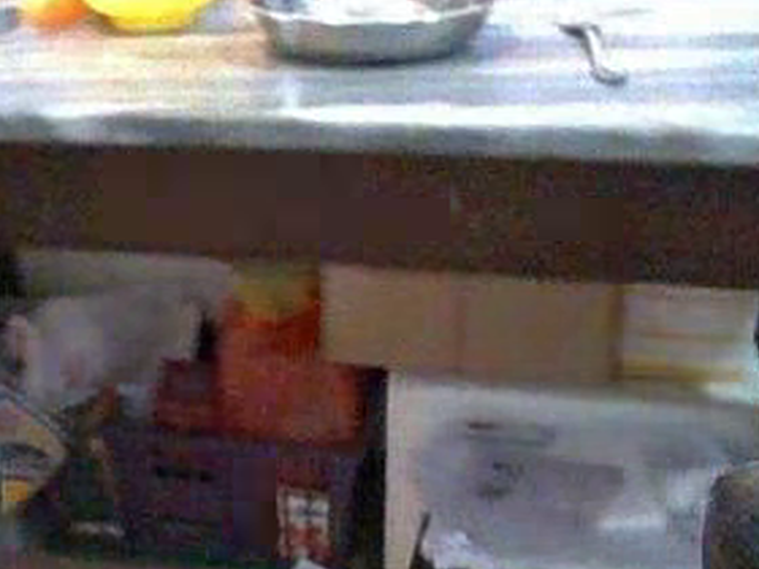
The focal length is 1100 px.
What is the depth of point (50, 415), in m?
1.225
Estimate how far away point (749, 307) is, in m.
1.057
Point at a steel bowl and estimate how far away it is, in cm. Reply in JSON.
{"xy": [418, 28], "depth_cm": 61.8}
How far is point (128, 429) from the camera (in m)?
1.242
